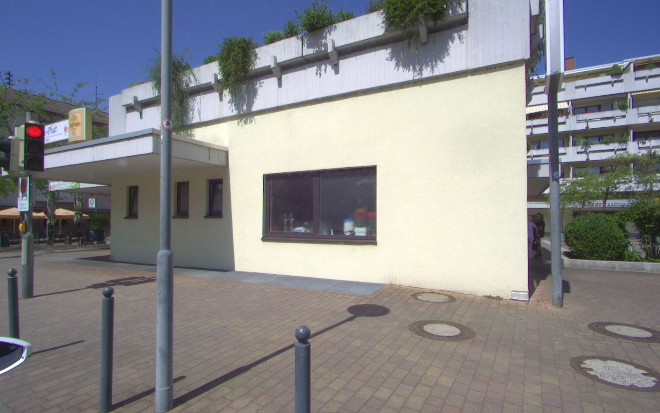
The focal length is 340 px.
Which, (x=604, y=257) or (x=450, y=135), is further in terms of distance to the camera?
(x=604, y=257)

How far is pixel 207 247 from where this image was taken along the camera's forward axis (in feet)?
29.1

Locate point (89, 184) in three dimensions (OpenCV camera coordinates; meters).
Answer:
(-9.99, -1.12, 13.97)

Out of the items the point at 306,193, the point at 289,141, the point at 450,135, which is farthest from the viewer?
the point at 306,193

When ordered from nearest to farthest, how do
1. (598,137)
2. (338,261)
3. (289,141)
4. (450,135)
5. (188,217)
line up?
(450,135)
(338,261)
(289,141)
(188,217)
(598,137)

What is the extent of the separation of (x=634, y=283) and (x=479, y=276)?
4.64 m

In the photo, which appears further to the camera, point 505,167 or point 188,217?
point 188,217

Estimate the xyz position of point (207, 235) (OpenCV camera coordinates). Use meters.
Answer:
(-3.27, 0.59, 8.96)

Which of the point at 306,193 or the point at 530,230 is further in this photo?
the point at 306,193

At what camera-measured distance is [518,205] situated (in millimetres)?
5689

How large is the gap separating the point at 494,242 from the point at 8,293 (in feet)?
29.5

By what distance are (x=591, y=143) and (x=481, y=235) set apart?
3341cm

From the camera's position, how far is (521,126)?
5.68 m

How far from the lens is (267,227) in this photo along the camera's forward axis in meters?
8.33

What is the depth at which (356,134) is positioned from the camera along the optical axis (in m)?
7.11

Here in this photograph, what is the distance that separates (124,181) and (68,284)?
468 cm

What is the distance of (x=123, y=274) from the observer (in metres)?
8.33

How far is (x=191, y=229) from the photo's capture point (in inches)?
373

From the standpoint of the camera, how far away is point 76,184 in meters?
14.4

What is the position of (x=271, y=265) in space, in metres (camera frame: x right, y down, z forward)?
(-1.42, 1.23, 8.10)

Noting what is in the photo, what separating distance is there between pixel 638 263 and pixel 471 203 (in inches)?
297

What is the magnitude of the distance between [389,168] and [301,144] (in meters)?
2.21

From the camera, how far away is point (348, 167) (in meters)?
7.19
